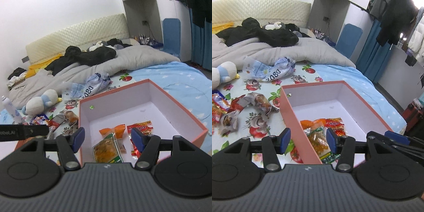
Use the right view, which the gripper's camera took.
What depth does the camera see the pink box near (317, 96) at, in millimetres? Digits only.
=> 546
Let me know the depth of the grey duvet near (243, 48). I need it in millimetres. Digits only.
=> 590
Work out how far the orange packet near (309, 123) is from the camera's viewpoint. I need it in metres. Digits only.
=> 0.429
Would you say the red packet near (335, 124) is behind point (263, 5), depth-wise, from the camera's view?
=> no
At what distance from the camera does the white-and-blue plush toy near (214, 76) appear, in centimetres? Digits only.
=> 37.9
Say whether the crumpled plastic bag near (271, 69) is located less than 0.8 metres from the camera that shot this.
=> yes
